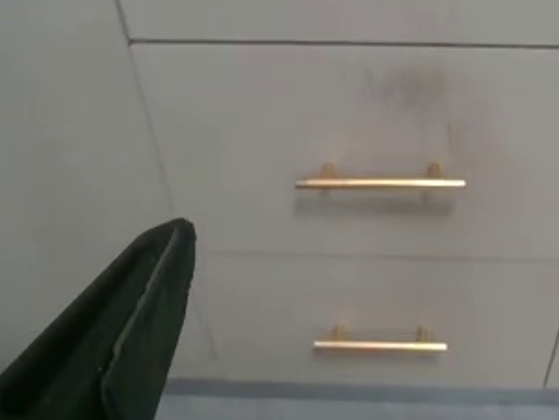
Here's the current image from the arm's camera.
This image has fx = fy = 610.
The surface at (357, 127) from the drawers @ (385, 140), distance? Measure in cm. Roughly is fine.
approx. 3 cm
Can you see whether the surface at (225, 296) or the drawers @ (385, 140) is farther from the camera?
the surface at (225, 296)
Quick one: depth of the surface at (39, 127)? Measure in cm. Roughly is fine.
approx. 59 cm
